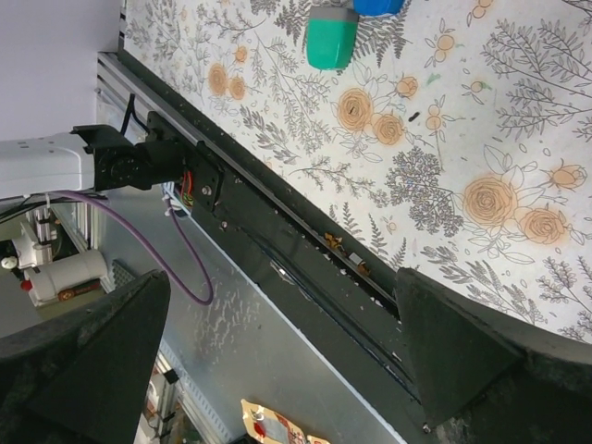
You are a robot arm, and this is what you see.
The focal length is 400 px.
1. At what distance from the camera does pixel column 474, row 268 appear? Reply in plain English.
In camera coordinates, pixel column 474, row 268 has a depth of 34.0 centimeters.
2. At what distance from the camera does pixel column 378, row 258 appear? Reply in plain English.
In camera coordinates, pixel column 378, row 258 has a depth of 41.7 centimeters.
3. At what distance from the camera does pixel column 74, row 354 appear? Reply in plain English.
In camera coordinates, pixel column 74, row 354 has a depth of 8.1 centimeters.
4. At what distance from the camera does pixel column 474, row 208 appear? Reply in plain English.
In camera coordinates, pixel column 474, row 208 has a depth of 32.9 centimeters.
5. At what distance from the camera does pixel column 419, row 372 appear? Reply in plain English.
In camera coordinates, pixel column 419, row 372 has a depth of 12.4 centimeters.
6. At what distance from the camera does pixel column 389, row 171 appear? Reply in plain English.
In camera coordinates, pixel column 389, row 171 has a depth of 37.3 centimeters.
